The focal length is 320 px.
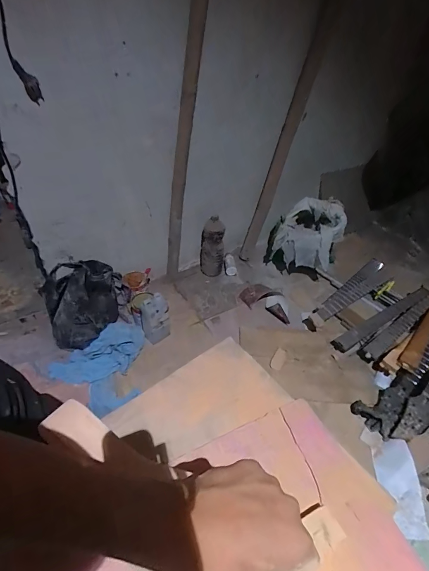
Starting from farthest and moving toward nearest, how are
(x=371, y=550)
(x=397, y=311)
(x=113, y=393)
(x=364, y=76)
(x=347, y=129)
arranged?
(x=347, y=129), (x=364, y=76), (x=397, y=311), (x=113, y=393), (x=371, y=550)

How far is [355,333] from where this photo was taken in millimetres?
1273

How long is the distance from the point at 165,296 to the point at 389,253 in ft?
4.586

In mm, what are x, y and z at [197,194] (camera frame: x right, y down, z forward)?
(-74, -402, 1419)

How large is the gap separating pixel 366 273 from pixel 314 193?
2.026ft

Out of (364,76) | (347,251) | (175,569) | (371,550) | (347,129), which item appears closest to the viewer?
(175,569)

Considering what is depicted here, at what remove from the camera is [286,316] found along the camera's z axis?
4.398ft

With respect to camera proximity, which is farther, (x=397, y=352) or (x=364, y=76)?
(x=364, y=76)

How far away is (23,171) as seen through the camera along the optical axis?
1.013m

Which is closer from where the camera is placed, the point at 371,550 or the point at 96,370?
the point at 371,550

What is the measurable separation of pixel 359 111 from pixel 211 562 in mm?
1950

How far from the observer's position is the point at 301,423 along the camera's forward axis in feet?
2.050

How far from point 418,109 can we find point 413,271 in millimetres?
857

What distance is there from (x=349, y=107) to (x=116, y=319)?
153.0 centimetres

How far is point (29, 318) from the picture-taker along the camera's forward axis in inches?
50.48

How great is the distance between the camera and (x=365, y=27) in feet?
4.484

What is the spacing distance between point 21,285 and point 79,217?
0.581 m

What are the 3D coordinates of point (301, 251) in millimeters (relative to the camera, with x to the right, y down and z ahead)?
(389, -152, 1430)

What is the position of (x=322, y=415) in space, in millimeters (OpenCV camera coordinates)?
(370, 443, 1091)

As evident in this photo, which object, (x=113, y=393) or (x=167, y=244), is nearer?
(x=113, y=393)

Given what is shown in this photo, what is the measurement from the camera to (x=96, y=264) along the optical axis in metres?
1.163

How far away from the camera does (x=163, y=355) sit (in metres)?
1.234

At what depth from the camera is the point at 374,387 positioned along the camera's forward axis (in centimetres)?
113.1
